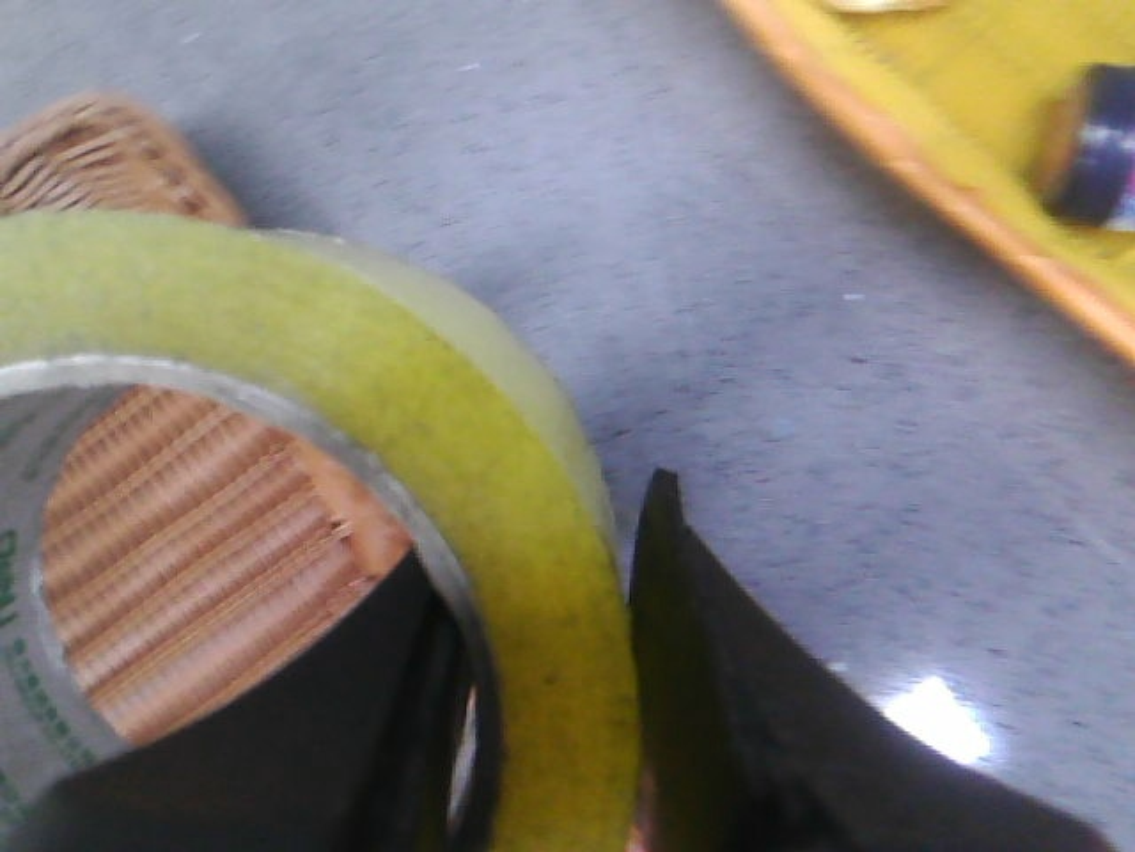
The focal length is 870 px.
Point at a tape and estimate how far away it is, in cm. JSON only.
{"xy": [344, 347], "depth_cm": 8.7}
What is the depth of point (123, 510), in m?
0.33
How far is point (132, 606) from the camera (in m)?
0.32
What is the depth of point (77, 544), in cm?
32.7
